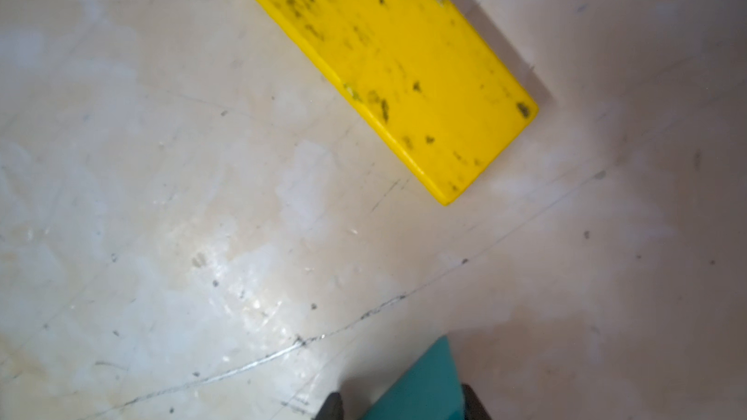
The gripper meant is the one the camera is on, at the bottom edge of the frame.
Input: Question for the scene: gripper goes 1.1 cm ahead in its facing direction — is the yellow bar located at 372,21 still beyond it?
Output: Yes.
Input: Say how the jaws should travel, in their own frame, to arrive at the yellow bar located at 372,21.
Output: Left by 0.5 cm, then up by 9.8 cm, then forward by 2.2 cm.
